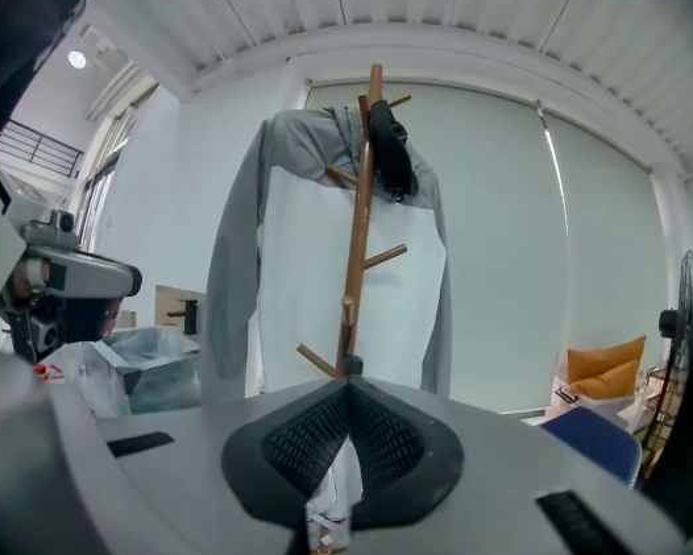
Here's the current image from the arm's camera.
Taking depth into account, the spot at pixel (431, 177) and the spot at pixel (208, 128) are 152.1 centimeters apart.
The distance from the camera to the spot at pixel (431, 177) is 48.6 centimeters.
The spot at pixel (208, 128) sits 103.8 centimeters from the camera.
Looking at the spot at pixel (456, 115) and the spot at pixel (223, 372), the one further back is the spot at pixel (456, 115).
